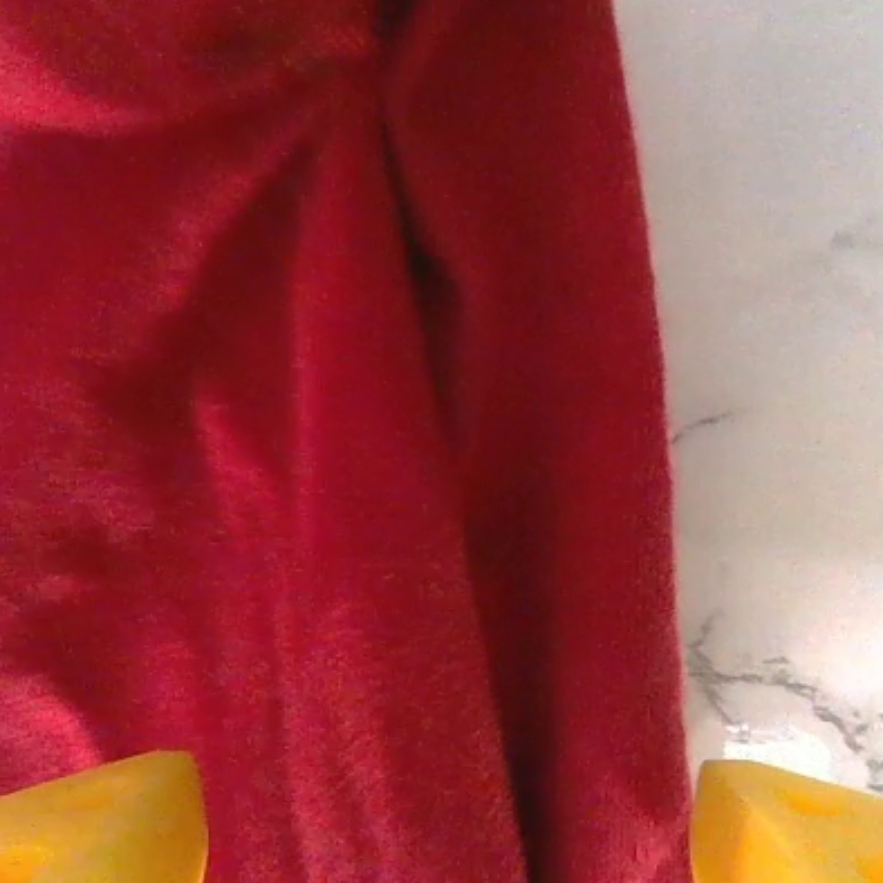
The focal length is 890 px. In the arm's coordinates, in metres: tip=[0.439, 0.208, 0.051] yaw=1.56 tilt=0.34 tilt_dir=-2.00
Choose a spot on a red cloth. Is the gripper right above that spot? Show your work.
Red cloth: pixel (198, 397)
Where the gripper would land: (511, 675)
Offset right in the picture ~ -0.048 m
Offset up in the picture ~ 0.033 m
Picture right, in the arm's axes = (cos(yaw), sin(yaw)) = (cos(1.56), sin(1.56)) = (0.011, 1.000)
Picture up, in the arm's axes = (-sin(yaw), cos(yaw)) = (-1.000, 0.011)
Move = offset right * picture right + offset up * picture up = -0.048 * (0.011, 1.000) + 0.033 * (-1.000, 0.011) = (-0.034, -0.048) m
Goal = tip + move = (0.439, 0.208) + (-0.034, -0.048) = (0.405, 0.160) m
Distance to move = sqrt((-0.034)**2 + (-0.048)**2) = 0.059 m
Lined up (within 0.02 m)? 0.059 >= 0.02, so no
